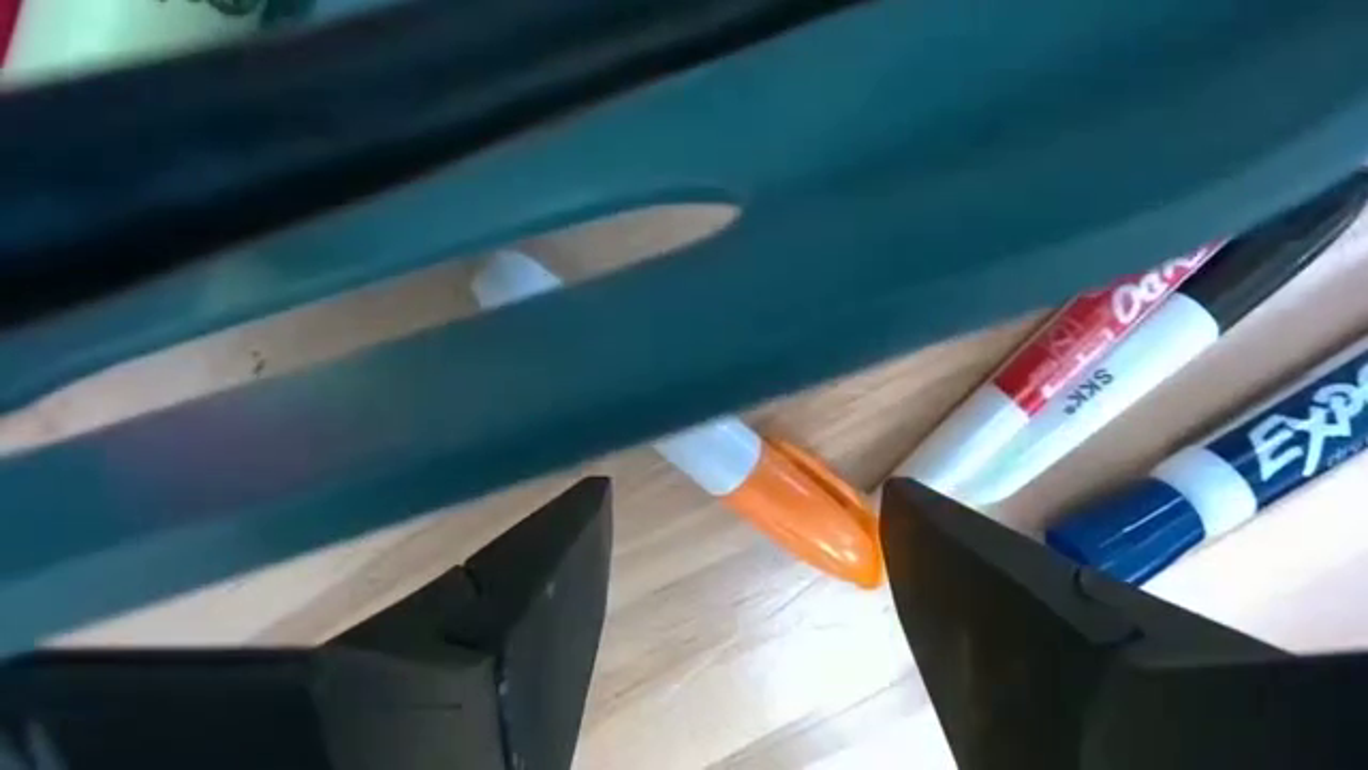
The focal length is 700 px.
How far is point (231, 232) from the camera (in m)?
0.090
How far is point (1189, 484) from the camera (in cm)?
13.1
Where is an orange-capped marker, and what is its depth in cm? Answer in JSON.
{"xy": [802, 503], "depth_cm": 11.8}
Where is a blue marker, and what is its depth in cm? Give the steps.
Position in the image: (1219, 482)
Edges: (1207, 440), (1252, 515)
Apparent size = √((1252 - 1207)² + (515 - 440)²) = 87 px
Physical size ≈ 1.6 cm
Distance from the camera = focal length × physical size / apparent size = 700 × 1.6 / 87 = 12.9 cm
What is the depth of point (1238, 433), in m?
0.133
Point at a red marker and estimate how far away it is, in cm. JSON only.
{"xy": [1050, 360], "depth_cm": 11.7}
